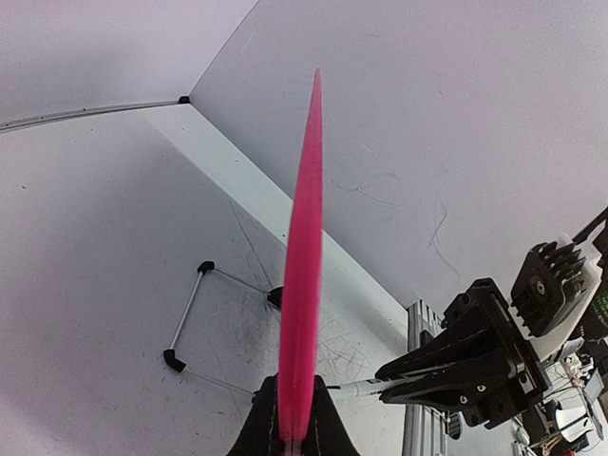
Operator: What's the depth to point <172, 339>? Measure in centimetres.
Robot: 30.3 cm.
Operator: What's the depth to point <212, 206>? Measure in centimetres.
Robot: 49.9 cm.
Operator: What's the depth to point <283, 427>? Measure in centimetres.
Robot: 6.2 cm.
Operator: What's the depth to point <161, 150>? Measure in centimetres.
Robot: 50.6 cm.
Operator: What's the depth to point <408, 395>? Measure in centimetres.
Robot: 16.4 cm.
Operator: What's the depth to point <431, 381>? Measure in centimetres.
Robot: 16.2 cm.
